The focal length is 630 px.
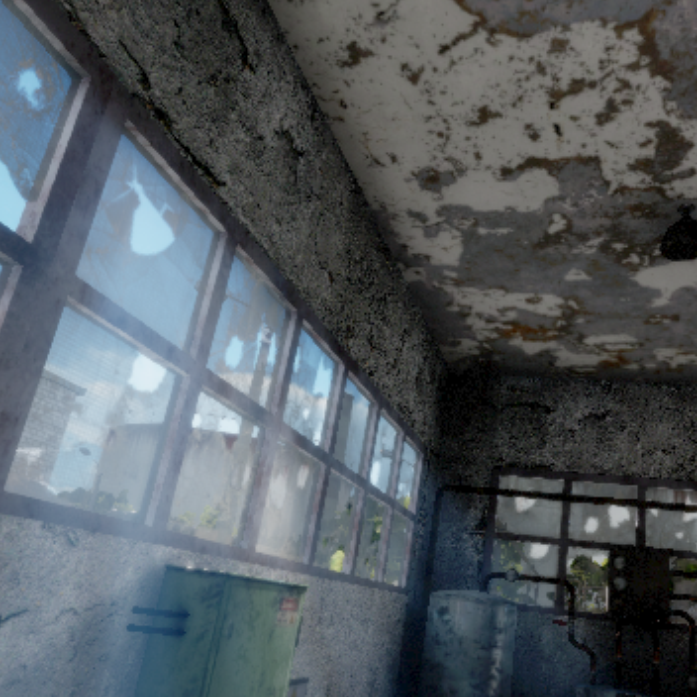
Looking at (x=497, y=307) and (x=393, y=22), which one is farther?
(x=497, y=307)

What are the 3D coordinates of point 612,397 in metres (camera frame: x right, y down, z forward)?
(4.93, 0.91, 11.07)

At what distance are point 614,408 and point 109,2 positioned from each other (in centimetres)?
980

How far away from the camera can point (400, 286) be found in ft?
29.9

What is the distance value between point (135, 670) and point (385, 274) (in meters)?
5.63

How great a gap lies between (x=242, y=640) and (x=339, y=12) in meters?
4.91

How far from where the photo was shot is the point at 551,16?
505 cm

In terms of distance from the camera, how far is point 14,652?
331cm

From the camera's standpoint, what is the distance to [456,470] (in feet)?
37.8

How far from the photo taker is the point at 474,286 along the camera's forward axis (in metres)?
9.07

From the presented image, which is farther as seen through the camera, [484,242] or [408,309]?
[408,309]

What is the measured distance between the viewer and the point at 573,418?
36.6 feet

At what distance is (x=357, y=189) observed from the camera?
750 cm

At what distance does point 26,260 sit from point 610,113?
16.0 ft

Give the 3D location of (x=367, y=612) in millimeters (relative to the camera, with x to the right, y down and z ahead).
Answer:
(286, 3513, 8103)

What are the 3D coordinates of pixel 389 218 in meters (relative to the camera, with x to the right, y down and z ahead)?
(0.57, -1.55, 8.00)

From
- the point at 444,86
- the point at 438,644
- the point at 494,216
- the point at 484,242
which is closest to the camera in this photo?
the point at 444,86

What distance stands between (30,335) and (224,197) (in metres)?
1.98

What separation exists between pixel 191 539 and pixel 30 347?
1887 mm

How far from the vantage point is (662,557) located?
9.31 m

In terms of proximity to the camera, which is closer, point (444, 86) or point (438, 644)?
point (444, 86)

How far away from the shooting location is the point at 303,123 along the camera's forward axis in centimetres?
623

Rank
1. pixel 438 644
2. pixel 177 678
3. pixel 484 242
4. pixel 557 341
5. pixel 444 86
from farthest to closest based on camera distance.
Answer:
pixel 557 341 → pixel 438 644 → pixel 484 242 → pixel 444 86 → pixel 177 678
